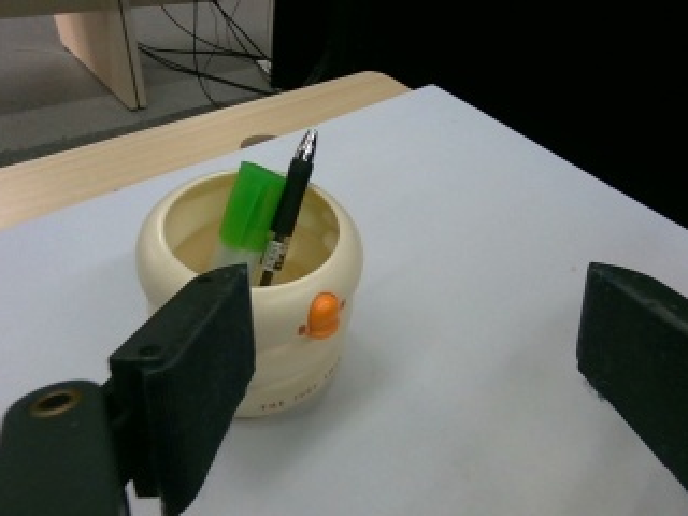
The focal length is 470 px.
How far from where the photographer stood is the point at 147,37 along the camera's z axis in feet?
6.643

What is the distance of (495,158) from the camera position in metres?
0.479

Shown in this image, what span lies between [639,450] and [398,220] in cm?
23.2

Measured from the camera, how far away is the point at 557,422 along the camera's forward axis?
27.2 cm

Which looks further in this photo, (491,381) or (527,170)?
(527,170)

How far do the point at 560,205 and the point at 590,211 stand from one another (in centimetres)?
3.0

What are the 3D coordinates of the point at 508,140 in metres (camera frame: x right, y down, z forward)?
(0.185, -0.132, 0.510)

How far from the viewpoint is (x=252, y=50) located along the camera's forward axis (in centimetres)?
205.9

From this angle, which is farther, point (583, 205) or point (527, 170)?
point (527, 170)

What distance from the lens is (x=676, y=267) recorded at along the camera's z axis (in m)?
0.389

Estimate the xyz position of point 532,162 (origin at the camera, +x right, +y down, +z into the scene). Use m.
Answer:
(0.201, -0.102, 0.482)

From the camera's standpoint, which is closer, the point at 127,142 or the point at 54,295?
the point at 54,295

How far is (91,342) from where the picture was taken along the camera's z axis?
0.899 ft

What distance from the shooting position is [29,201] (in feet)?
1.237

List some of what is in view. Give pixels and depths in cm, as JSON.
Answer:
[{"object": "green marker", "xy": [248, 203], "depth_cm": 22.7}, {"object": "black pen", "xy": [287, 203], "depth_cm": 23.1}]

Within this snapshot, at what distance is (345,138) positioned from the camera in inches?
18.38

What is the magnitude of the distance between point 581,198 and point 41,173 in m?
0.489

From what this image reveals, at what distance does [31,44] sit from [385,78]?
1.899 m
